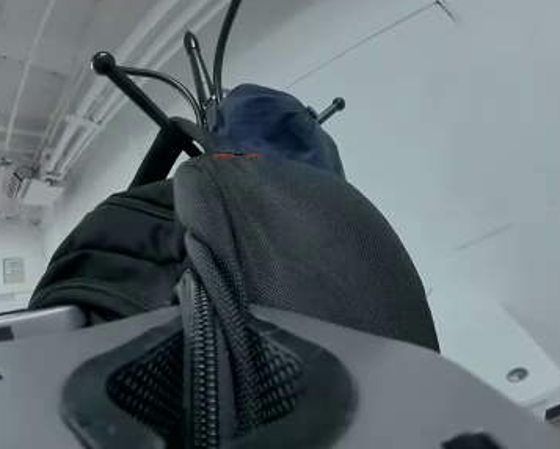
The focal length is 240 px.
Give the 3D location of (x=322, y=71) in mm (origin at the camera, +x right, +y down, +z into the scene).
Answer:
(266, -817, 1159)

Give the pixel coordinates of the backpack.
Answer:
(322, 242)

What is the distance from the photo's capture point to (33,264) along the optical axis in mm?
3398

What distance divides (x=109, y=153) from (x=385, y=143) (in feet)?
8.651

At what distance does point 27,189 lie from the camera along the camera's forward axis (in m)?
2.145

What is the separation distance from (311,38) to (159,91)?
4.539ft

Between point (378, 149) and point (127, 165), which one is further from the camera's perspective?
point (127, 165)

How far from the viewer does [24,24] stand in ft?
2.750

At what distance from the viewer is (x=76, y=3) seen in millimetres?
1029

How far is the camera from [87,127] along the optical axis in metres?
1.551

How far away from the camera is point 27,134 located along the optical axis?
1793mm

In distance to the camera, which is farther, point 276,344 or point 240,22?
point 240,22

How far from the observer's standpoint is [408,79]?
0.992 meters

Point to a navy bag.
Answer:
(275, 118)

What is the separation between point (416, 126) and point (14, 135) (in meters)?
4.036

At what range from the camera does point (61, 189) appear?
8.304 feet

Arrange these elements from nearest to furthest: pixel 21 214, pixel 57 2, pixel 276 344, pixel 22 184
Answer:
pixel 276 344 < pixel 57 2 < pixel 22 184 < pixel 21 214

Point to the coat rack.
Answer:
(198, 85)

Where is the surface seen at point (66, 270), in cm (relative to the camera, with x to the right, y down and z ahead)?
(-15.5, 4.0, 13.2)

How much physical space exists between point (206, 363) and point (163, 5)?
162.8 cm
